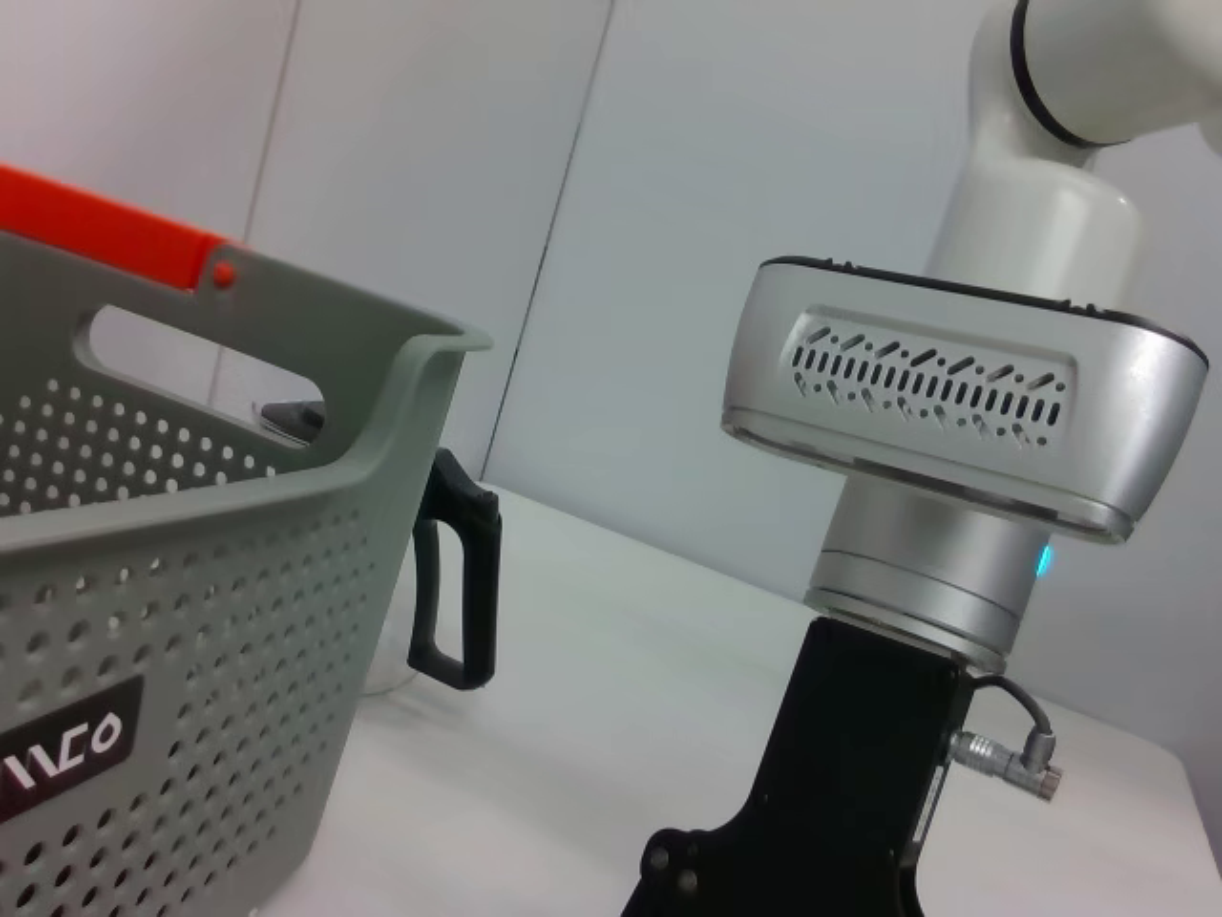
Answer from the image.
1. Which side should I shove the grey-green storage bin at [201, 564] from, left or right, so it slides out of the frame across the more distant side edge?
left
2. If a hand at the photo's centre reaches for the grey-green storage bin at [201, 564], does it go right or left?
left
